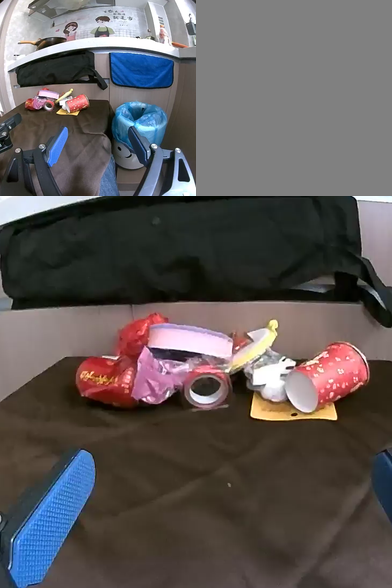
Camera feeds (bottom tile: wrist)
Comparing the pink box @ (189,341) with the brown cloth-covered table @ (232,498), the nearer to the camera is the brown cloth-covered table.
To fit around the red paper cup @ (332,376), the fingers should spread 5.4 cm.
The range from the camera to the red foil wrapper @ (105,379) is 38.7 cm.
